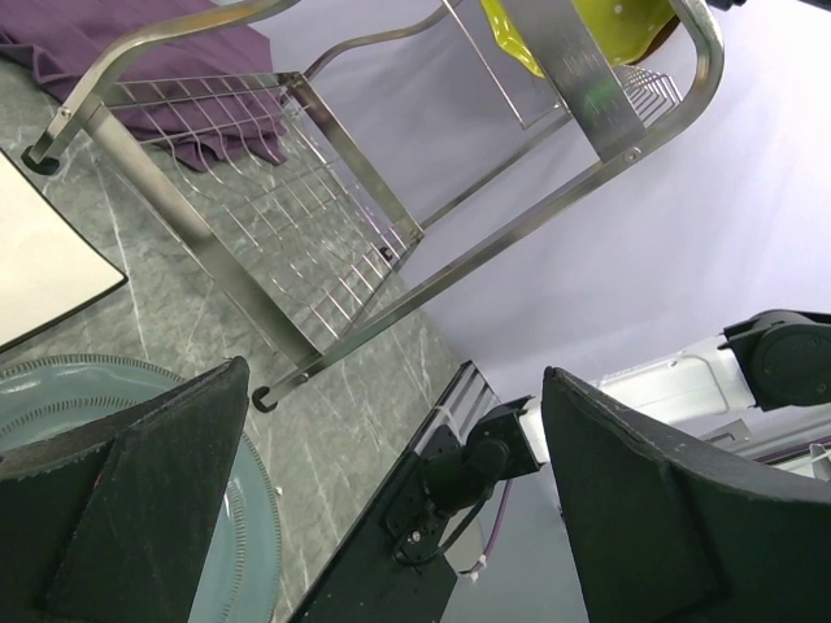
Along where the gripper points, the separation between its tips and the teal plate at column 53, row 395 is 6.6 cm.
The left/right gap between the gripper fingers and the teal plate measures 20.4 cm to the left.
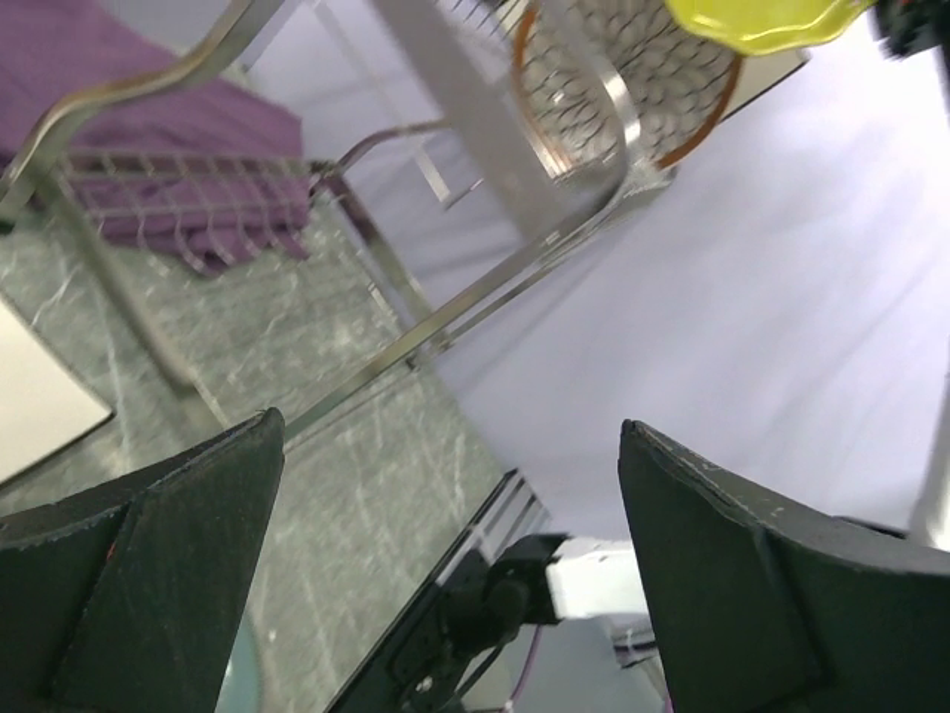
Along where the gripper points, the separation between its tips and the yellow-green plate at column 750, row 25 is 33.0 cm.
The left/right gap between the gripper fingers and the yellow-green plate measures 18.4 cm to the right.
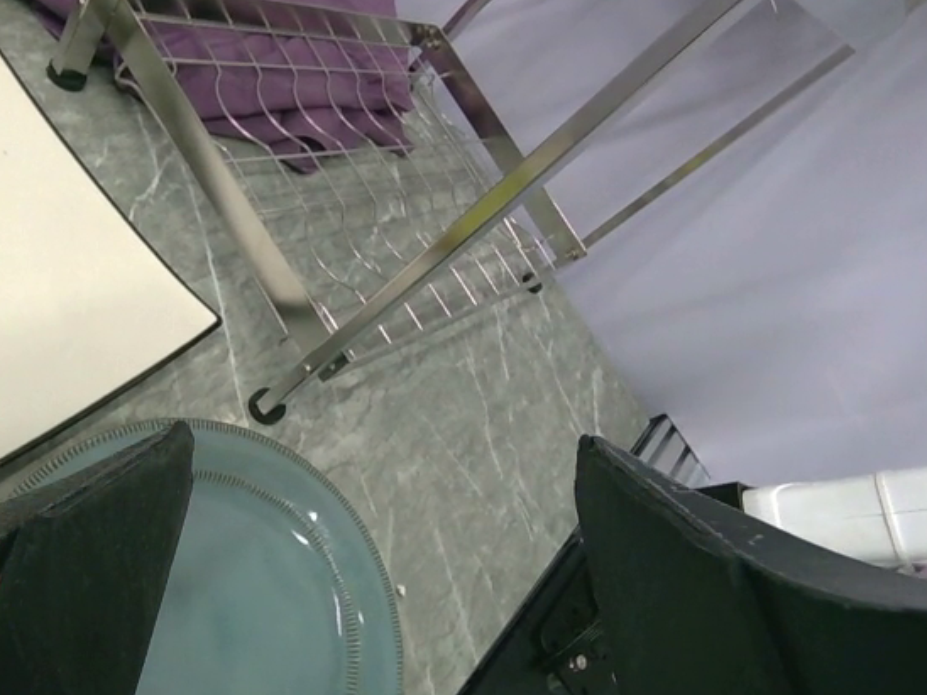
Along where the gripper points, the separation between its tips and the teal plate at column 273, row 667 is 1.5 cm.
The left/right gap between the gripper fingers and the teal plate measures 6.4 cm to the left.
